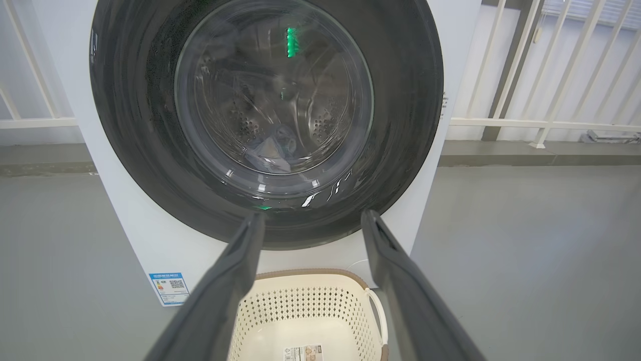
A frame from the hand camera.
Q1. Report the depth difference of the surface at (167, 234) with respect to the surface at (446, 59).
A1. 8.9 cm

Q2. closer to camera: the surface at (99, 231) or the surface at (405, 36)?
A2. the surface at (405, 36)

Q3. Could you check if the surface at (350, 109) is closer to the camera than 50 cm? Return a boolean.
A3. true

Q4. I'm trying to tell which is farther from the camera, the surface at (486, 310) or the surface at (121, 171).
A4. the surface at (486, 310)

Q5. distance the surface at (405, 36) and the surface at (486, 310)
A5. 62.4 cm

